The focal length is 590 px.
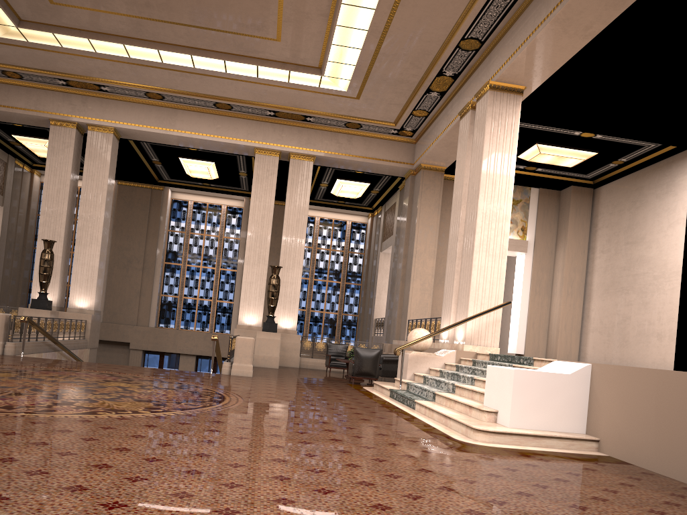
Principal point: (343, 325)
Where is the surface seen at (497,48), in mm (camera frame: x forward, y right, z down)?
(11733, 3056, -5495)

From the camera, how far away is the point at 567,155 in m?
15.5

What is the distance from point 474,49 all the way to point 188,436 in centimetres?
1067

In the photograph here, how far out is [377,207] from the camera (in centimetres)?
2377

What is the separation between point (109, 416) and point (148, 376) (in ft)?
14.9

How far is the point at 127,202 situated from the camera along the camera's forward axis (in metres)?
23.5

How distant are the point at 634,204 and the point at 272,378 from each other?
11.1 metres

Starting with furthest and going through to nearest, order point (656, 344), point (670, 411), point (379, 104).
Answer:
point (379, 104) > point (656, 344) > point (670, 411)

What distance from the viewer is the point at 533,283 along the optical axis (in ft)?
61.2

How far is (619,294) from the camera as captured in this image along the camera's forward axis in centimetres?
1645

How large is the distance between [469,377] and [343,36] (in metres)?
7.86

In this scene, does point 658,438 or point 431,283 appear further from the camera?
point 431,283

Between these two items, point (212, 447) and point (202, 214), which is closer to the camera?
point (212, 447)

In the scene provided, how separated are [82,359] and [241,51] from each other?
9.05m

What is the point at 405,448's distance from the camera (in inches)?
217

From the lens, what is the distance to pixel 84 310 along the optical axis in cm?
1680

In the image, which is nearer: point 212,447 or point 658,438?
point 212,447

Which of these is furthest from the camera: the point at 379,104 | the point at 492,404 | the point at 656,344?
the point at 379,104

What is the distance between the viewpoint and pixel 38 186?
2352cm

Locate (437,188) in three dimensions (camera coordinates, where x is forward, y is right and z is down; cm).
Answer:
(1752, 277, -407)

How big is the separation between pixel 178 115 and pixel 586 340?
13.8m

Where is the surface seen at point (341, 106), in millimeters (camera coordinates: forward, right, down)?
(16189, -46, -6002)

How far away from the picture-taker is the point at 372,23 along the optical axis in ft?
38.8
